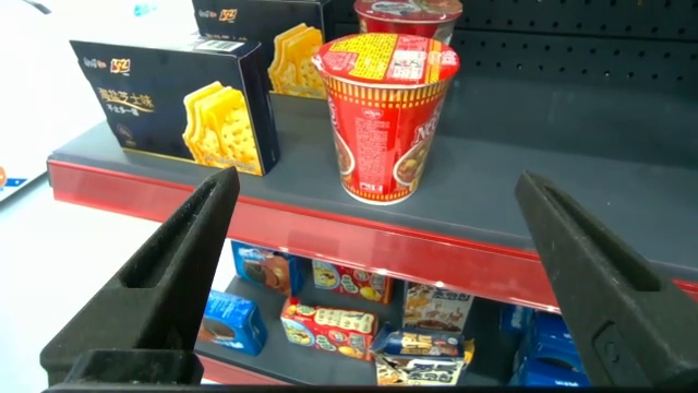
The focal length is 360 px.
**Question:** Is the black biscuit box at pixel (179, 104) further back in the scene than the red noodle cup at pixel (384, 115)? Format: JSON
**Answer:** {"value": true}

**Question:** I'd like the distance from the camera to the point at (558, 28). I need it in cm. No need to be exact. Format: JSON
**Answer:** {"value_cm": 40}

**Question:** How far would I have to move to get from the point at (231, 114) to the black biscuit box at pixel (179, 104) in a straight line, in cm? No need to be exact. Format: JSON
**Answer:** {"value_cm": 5}

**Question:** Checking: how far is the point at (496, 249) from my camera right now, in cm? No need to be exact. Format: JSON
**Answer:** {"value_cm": 24}

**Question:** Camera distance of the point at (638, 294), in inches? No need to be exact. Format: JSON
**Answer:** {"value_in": 3}

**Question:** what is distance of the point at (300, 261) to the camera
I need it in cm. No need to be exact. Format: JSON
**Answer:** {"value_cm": 63}

